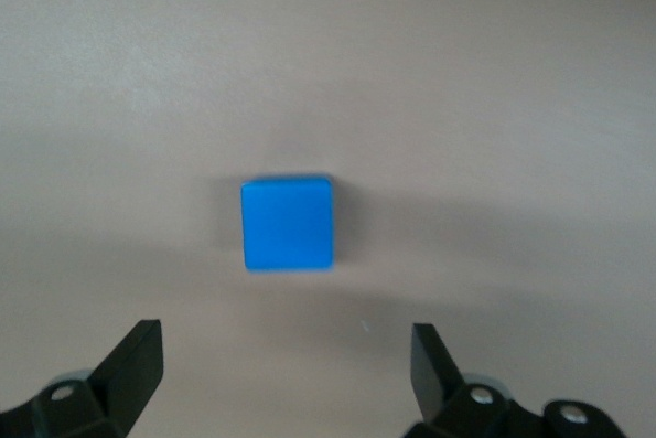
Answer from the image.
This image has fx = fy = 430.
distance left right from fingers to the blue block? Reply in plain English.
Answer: 5 millimeters left.
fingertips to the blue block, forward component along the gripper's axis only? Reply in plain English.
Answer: Approximately 69 millimeters.
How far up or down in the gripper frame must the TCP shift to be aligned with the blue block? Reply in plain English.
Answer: Just 34 millimeters up.
